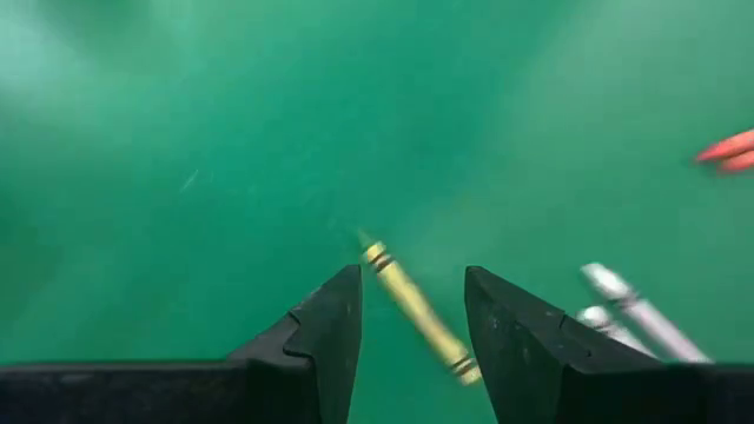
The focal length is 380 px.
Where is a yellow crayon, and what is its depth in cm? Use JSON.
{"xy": [402, 287], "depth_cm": 18.4}
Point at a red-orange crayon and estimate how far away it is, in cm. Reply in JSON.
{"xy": [715, 152], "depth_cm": 21.2}
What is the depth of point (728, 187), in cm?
21.1
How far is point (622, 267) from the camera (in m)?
0.197
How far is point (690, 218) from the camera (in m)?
0.206
